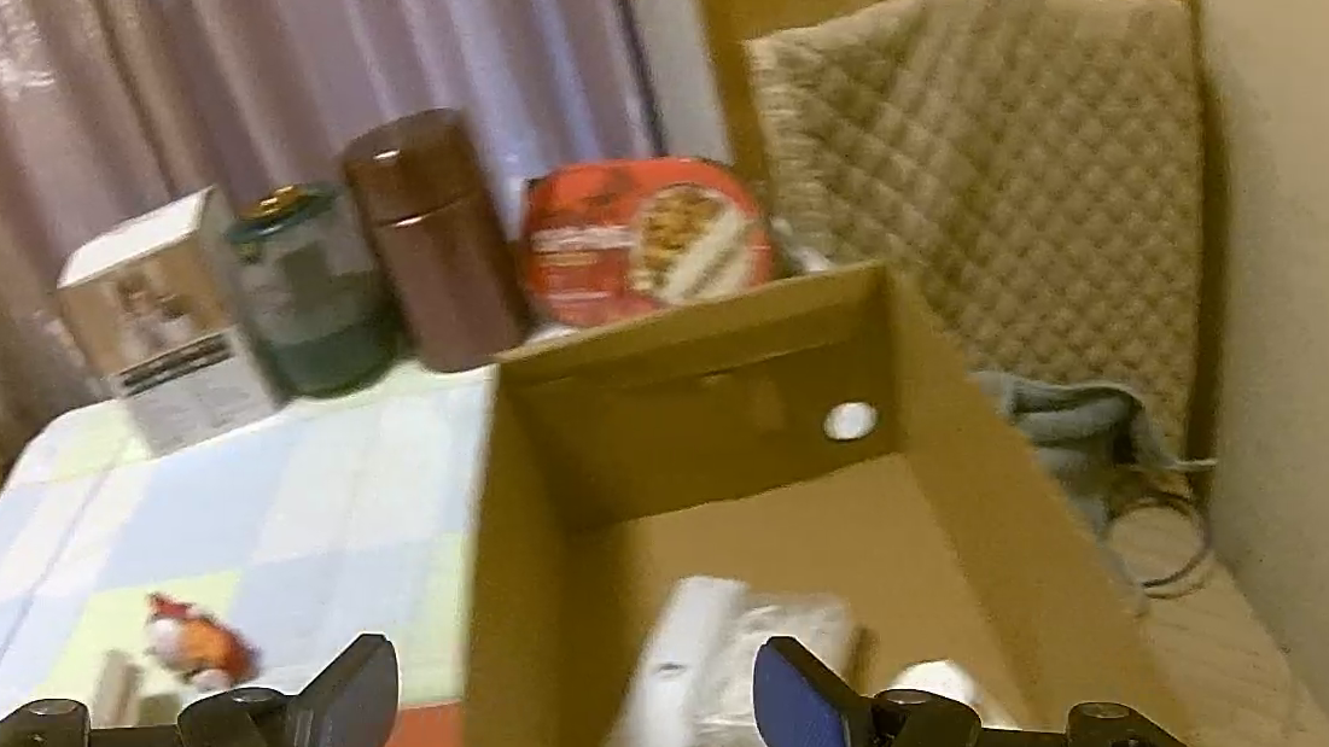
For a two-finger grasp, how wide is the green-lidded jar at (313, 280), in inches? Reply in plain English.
The physical width of the green-lidded jar at (313, 280) comes out to 4.5 inches.
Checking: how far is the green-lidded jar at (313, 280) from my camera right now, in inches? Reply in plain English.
The distance from the camera to the green-lidded jar at (313, 280) is 27.8 inches.
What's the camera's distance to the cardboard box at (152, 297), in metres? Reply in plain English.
The estimated depth of the cardboard box at (152, 297) from the camera is 0.681 metres.
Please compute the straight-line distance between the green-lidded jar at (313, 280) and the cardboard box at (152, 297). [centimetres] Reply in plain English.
The real-world distance between the green-lidded jar at (313, 280) and the cardboard box at (152, 297) is approximately 13.7 centimetres.
